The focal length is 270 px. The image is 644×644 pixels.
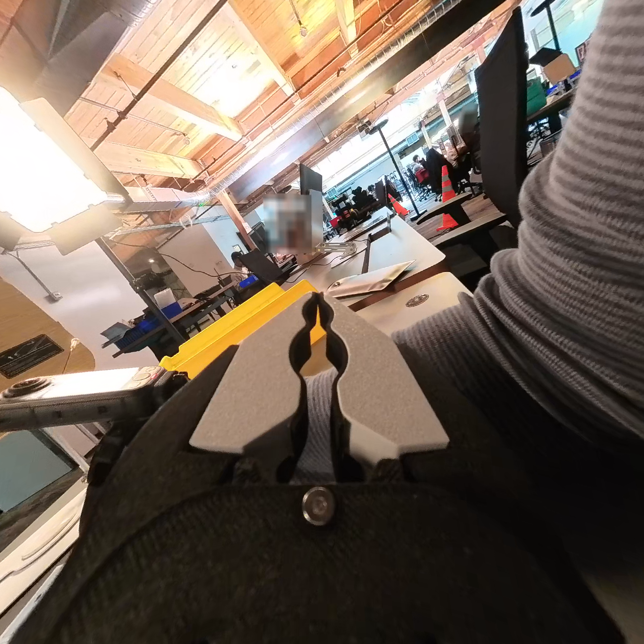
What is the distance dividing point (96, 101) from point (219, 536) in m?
4.934

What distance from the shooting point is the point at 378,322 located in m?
0.412

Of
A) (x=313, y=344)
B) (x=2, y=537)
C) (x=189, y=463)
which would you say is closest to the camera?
(x=189, y=463)

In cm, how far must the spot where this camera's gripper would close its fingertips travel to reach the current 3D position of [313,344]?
32.5

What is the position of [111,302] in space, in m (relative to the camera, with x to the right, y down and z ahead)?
(-3.862, -0.366, 4.950)

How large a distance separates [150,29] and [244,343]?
4480 millimetres

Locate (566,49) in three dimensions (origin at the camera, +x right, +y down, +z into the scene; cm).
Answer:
(361.9, -403.1, 399.6)

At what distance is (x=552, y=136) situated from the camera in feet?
10.034

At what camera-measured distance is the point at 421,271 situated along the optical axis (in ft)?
1.585

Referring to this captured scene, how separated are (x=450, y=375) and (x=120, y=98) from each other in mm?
5028

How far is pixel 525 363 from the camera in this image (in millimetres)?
121

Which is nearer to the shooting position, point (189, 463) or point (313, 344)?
point (189, 463)

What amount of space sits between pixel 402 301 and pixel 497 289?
0.993 ft

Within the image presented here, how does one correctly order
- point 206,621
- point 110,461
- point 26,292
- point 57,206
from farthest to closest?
1. point 26,292
2. point 57,206
3. point 110,461
4. point 206,621

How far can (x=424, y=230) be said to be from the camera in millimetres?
3687

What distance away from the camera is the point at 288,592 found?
0.041 metres

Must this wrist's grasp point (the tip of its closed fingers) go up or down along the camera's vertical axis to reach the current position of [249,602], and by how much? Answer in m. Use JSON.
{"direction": "down", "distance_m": 0.056}

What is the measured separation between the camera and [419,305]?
1.268ft

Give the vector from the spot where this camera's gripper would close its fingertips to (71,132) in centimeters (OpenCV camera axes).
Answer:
(-54.2, -39.5, 43.2)

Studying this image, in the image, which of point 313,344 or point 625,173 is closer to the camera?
point 625,173

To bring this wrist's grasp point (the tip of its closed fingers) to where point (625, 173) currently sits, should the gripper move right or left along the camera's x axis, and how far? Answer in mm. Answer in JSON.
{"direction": "right", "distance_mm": 86}

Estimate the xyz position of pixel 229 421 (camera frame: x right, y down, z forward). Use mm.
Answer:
(-24, 25, 69)

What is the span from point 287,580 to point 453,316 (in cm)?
14.4

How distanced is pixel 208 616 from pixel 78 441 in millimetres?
4539

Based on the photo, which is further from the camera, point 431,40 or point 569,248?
point 431,40

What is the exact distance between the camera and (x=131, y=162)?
418.9 cm

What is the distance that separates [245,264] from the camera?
2257mm
